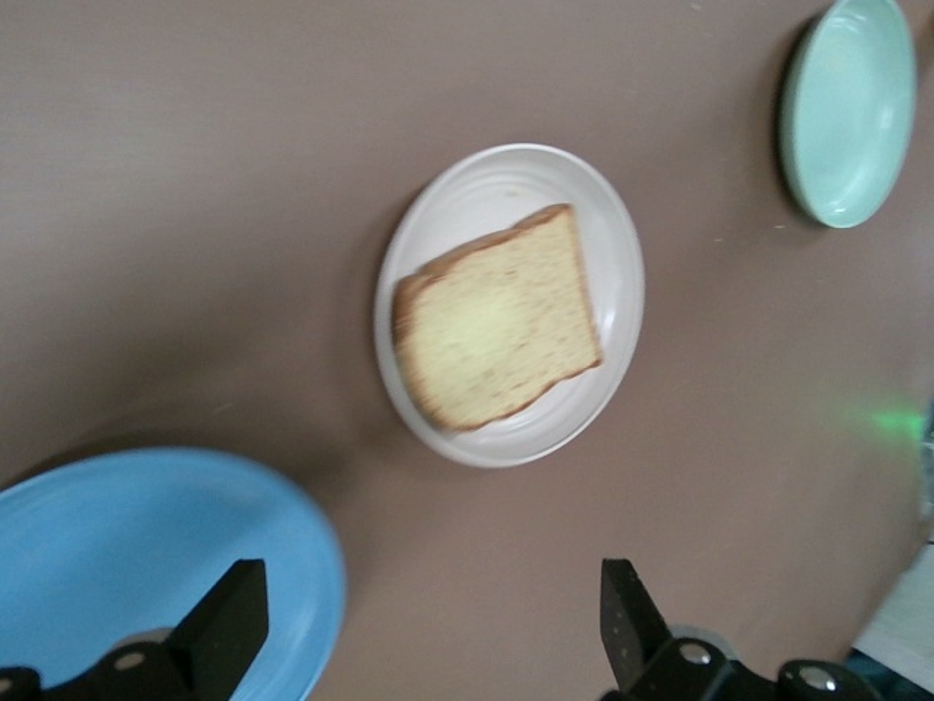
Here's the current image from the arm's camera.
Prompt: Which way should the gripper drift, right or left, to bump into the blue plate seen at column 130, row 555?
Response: Left.

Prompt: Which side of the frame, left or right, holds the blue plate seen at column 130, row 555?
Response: Left.

